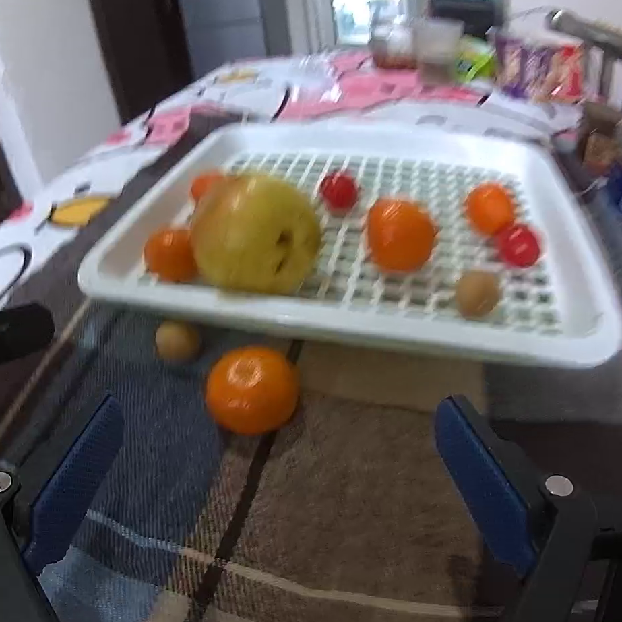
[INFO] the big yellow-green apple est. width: 2.7 inches
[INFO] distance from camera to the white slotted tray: 7.1 inches
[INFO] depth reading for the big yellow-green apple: 7.7 inches
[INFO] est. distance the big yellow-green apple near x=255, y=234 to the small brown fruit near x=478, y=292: 4.6 inches
